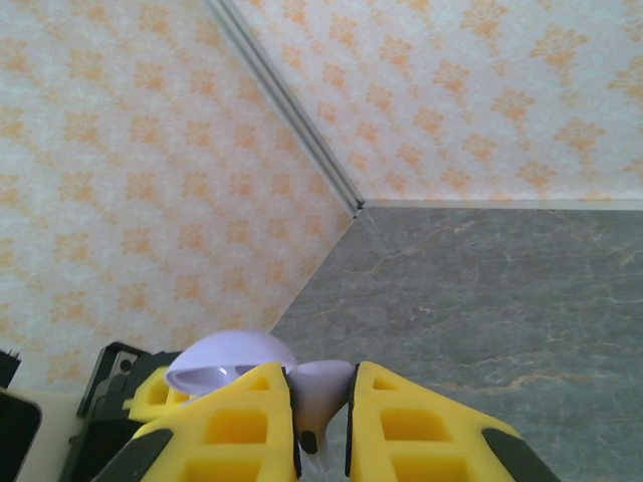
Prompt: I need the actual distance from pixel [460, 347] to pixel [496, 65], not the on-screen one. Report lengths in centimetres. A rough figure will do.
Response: 37

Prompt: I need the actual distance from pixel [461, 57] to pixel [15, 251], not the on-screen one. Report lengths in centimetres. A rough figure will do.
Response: 69

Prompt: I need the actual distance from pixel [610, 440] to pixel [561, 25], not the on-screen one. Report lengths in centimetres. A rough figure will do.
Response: 43

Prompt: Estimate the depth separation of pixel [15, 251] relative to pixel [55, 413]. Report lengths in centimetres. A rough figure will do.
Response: 40

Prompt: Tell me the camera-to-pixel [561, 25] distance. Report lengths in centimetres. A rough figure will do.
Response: 44

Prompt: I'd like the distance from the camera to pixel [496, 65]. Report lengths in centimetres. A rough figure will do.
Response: 51

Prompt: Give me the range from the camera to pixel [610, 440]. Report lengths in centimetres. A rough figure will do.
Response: 35

